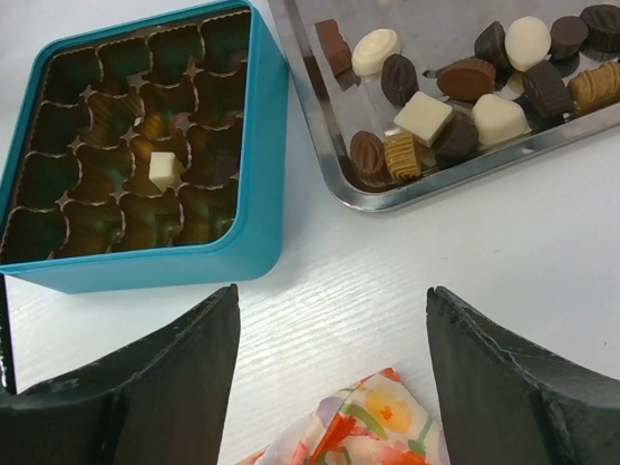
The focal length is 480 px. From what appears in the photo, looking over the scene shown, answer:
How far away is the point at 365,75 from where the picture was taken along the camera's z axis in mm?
344

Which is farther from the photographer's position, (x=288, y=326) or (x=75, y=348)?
(x=75, y=348)

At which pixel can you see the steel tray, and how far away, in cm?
(446, 190), 29.0 cm

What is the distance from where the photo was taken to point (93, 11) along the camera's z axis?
1.554 feet

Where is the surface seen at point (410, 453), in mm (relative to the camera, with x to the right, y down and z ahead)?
(51, 111, 238)

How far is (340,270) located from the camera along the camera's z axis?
301 mm

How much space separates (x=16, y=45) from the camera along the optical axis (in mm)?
494

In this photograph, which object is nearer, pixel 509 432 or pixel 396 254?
pixel 509 432

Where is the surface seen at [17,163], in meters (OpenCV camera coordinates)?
(-0.206, -0.049, 0.351)

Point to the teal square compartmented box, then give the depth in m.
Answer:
(201, 264), 0.286 m

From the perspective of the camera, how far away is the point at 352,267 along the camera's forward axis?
0.299 meters

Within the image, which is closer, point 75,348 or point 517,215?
point 517,215

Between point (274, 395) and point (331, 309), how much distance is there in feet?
0.199

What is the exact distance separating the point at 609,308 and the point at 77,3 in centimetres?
52.7

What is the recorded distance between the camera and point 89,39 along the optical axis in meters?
0.372

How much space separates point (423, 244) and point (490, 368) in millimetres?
209

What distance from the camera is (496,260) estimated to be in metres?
0.273

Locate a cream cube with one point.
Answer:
(162, 170)

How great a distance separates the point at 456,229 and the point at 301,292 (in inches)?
4.06

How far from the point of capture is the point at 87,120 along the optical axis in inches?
14.67
